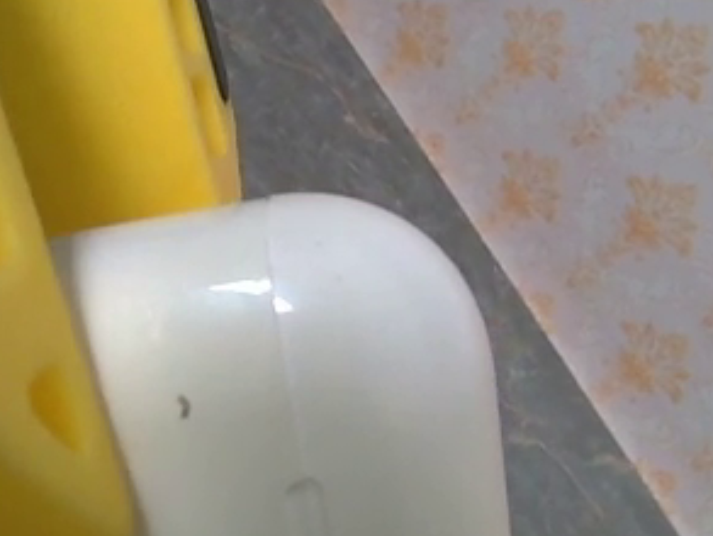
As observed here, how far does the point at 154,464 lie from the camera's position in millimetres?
63

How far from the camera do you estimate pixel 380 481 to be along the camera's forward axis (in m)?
0.07

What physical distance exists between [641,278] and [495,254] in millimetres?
110

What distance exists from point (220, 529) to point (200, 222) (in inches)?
0.86

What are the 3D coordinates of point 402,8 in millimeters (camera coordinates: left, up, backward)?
(-33, 192, -721)

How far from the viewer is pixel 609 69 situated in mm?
625

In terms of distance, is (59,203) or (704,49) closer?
(59,203)

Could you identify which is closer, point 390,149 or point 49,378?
point 49,378

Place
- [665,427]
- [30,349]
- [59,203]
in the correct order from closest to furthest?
[30,349]
[59,203]
[665,427]

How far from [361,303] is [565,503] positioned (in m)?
0.53

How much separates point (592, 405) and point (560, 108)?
0.20 metres

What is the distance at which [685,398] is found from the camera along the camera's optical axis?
24.54 inches

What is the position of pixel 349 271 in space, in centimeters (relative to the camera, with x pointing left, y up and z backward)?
(0.1, 0.0, -6.6)

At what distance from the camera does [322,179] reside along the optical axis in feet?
1.99

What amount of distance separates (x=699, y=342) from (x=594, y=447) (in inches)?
3.62

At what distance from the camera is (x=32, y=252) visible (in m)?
0.05

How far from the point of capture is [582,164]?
2.122 feet

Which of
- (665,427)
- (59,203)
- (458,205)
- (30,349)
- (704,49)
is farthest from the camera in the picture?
(458,205)

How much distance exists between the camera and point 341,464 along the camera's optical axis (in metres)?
0.06

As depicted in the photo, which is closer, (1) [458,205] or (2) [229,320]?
(2) [229,320]

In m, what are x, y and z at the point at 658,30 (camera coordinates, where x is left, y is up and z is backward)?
(-0.183, 0.144, -0.603)

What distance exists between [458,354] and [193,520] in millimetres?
22

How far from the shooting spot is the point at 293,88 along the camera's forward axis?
64.7 centimetres
